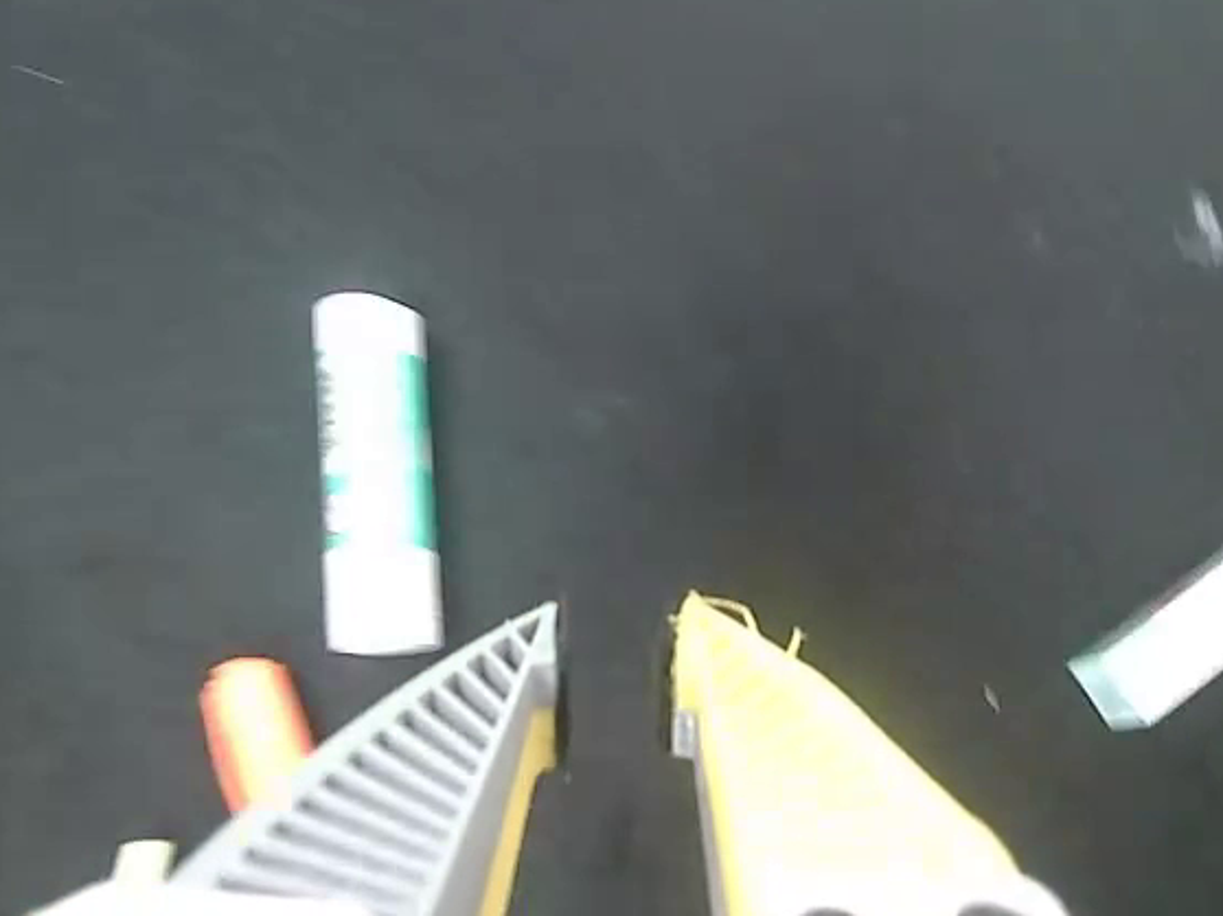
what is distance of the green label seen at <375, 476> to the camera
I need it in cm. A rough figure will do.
21 cm
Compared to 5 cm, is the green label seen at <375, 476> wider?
no
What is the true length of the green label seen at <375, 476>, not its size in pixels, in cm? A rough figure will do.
8 cm
